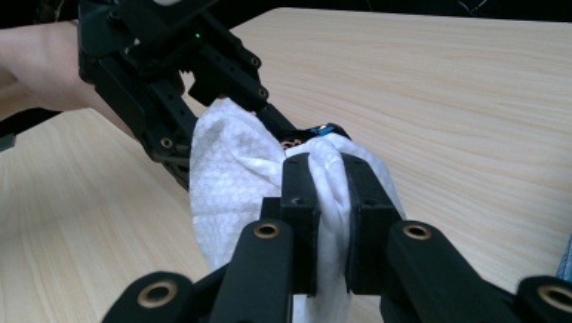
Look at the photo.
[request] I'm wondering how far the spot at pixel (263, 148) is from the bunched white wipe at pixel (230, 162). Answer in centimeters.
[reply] About 1.2 cm apart.
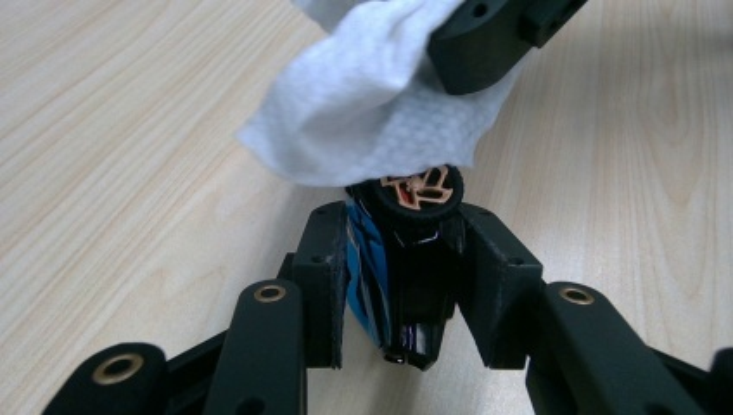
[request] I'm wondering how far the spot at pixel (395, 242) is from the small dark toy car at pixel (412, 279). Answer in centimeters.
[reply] About 1.0 cm apart.
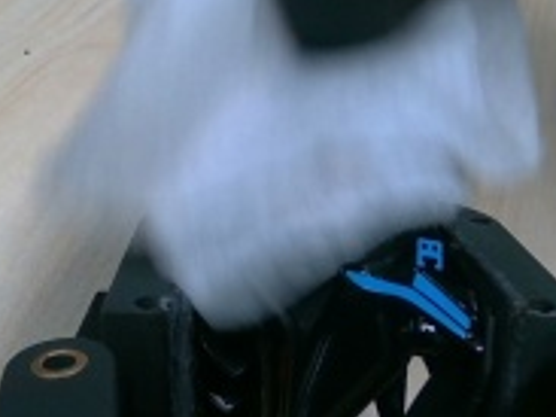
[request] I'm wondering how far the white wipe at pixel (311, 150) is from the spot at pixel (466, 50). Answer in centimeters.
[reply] About 2.3 cm apart.
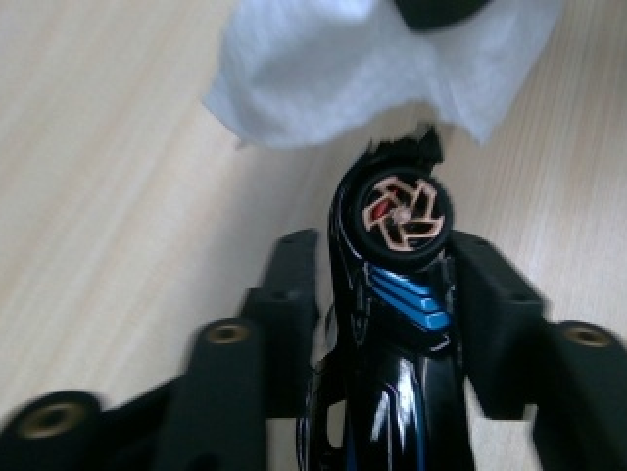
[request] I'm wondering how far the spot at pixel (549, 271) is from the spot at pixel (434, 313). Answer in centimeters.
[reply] About 9.2 cm apart.
